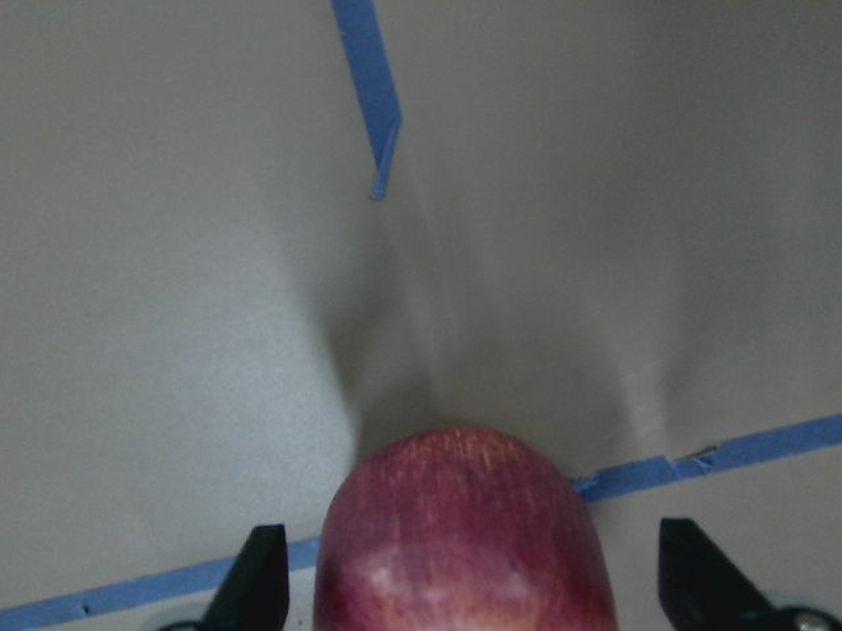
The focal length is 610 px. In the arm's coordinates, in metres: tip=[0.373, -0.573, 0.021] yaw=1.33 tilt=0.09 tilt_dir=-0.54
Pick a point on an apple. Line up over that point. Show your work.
Apple: at (463, 539)
Where the gripper would land: (465, 493)
Error right in the image ≈ -0.002 m
Error up in the image ≈ 0.018 m, ignoring height (the point only appears below the landing spot because of the viewpoint)
Image right, in the arm's axes = (cos(yaw), sin(yaw)) = (cos(1.33), sin(1.33)) = (0.238, 0.971)
Image up, in the arm's axes = (-sin(yaw), cos(yaw)) = (-0.971, 0.238)
Move = error right × image right + error up × image up = -0.002 × (0.238, 0.971) + 0.018 × (-0.971, 0.238) = (-0.018, 0.002) m
New position = tip + move = (0.373, -0.573) + (-0.018, 0.002) = (0.355, -0.571) m
Length of the move = √((-0.018)² + 0.002²) = 0.018 m
Lined up before the move (within 0.02 m)? 0.018 < 0.02, so yes
